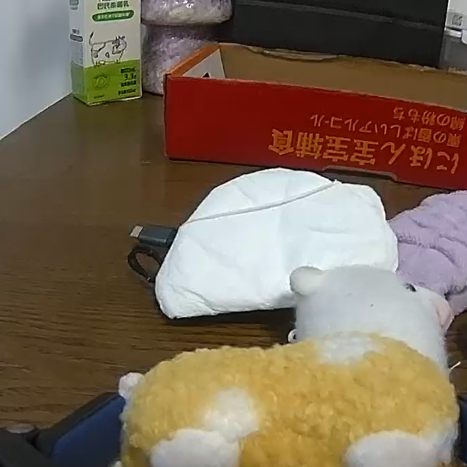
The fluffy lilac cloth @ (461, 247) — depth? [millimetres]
Close to 231 millimetres.
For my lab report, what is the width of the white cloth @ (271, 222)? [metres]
Around 0.103 metres, I'd say.
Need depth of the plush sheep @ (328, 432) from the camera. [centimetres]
It's roughly 11.5 centimetres from the lens.
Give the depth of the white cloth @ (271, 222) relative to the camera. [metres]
0.236 metres from the camera.
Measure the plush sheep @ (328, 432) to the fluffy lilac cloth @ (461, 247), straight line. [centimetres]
About 14.6 centimetres apart.
